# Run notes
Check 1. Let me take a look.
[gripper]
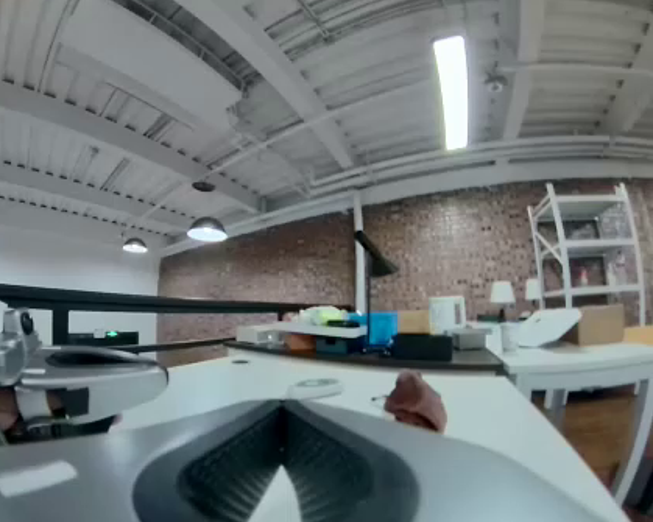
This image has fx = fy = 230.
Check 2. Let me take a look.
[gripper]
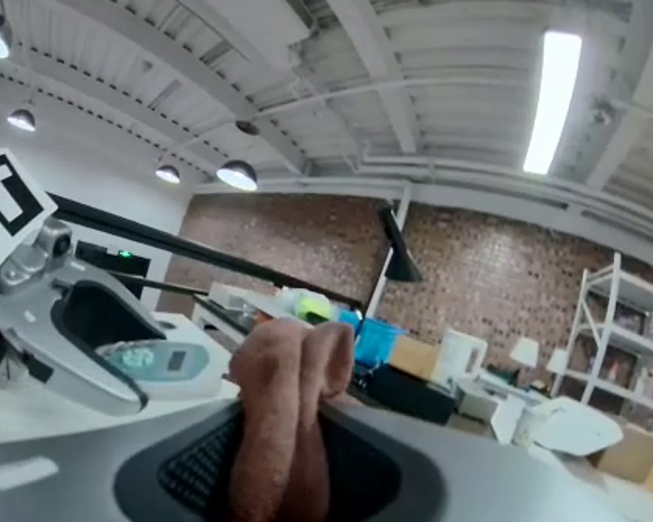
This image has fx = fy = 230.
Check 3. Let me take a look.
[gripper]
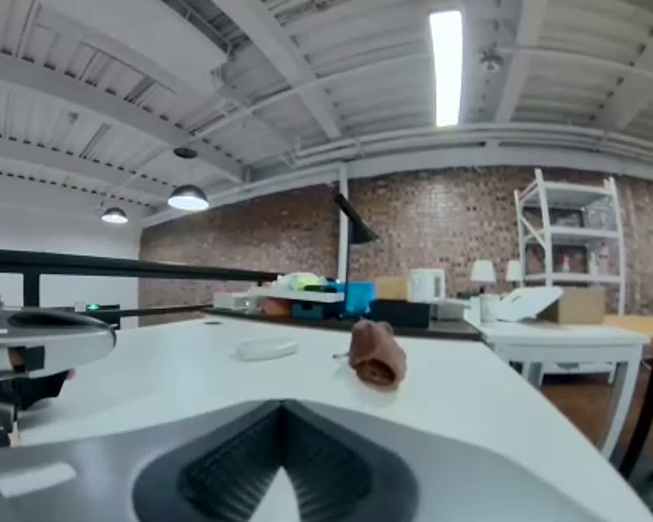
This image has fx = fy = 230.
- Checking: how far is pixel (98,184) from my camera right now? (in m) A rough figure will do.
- The photo places pixel (98,184) at a depth of 3.5 m.
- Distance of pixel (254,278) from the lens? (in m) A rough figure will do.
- The estimated depth of pixel (254,278) from the camera is 1.6 m.
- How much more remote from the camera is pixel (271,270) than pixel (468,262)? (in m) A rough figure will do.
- The additional distance from the camera to pixel (271,270), beyond pixel (468,262), is 1.0 m.
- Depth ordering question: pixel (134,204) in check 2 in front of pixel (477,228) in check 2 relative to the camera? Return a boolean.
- False
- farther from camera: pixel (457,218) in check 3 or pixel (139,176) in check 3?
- Of pixel (457,218) in check 3 and pixel (139,176) in check 3, the one with the larger depth is pixel (139,176) in check 3.
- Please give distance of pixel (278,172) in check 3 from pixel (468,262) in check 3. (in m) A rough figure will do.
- The distance of pixel (278,172) in check 3 from pixel (468,262) in check 3 is about 3.1 m.
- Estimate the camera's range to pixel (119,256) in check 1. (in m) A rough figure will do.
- The camera is separated from pixel (119,256) in check 1 by 4.3 m.
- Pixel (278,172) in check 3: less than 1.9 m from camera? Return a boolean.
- False
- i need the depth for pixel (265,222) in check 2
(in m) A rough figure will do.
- The photo places pixel (265,222) in check 2 at a depth of 4.1 m.
